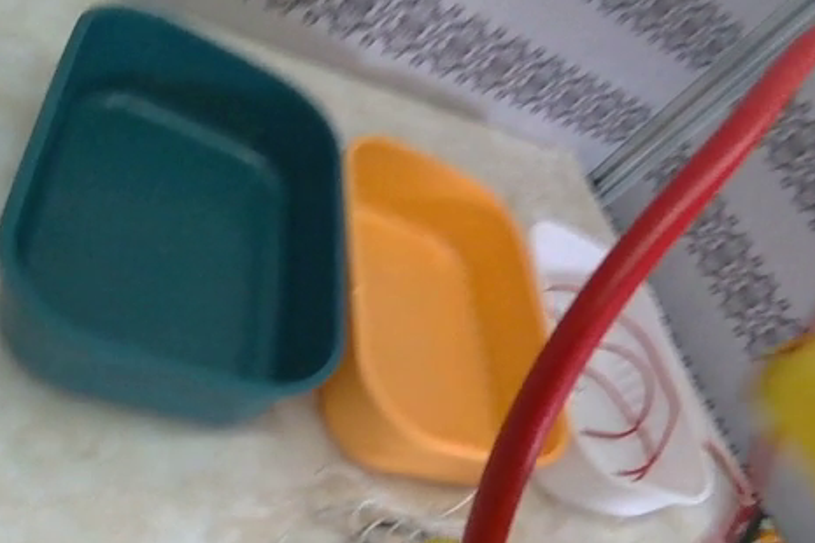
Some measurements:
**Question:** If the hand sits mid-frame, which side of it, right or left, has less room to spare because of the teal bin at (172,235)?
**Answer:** left

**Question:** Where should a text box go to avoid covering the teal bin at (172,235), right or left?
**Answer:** right

